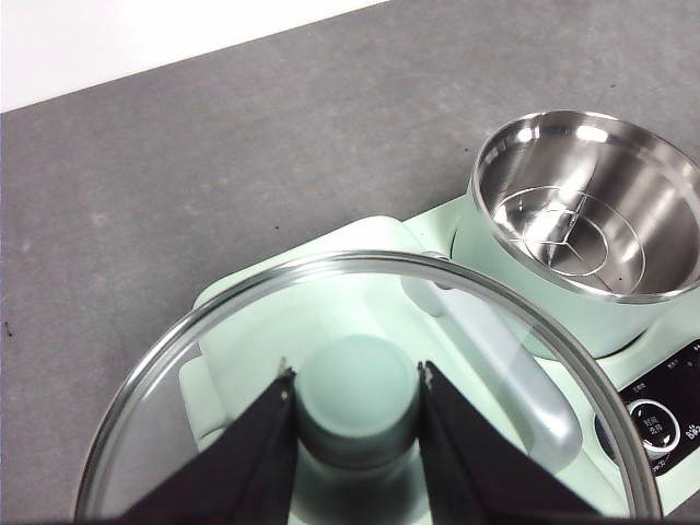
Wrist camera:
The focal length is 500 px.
Find the depth of the steamer at 584,208. Round it. 38 centimeters from the camera.
Which is further into the scene, point 483,475 or point 679,63? Point 679,63 lies farther out.
Is point 206,167 more remote from the camera than point 95,346? yes
